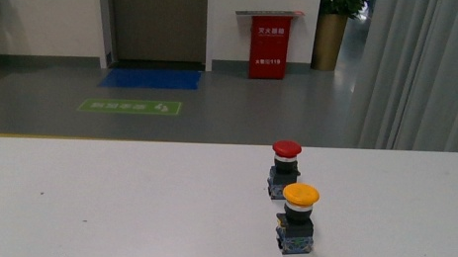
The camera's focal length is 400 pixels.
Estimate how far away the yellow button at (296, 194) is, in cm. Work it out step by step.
Real size ≈ 3.5 cm
Edge pixels: (284, 194), (319, 194)
Size in the image = 319 − 284 = 35 px
Distance from the camera = focal length × real size ÷ size in the image = 400 × 3.5 ÷ 35 = 40.0 cm
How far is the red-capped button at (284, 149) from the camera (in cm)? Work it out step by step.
Real size ≈ 3.5 cm
Edge pixels: (273, 149), (301, 149)
Size in the image = 301 − 273 = 28 px
Distance from the camera = focal length × real size ÷ size in the image = 400 × 3.5 ÷ 28 = 50.0 cm
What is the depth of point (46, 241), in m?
0.459
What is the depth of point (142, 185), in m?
0.568
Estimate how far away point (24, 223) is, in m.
0.490
